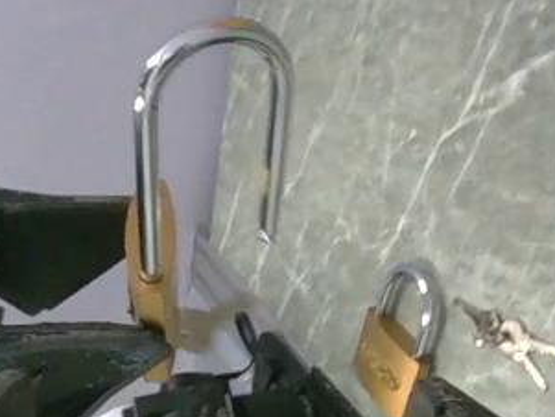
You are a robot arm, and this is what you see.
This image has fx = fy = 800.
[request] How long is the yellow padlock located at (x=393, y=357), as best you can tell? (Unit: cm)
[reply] Around 10.4 cm.
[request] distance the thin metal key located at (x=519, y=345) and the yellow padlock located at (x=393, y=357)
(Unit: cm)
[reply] Around 10.6 cm.
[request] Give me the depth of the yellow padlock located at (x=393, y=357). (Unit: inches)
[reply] Around 20.8 in.
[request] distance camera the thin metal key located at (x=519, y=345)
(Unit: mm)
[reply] Around 437 mm.
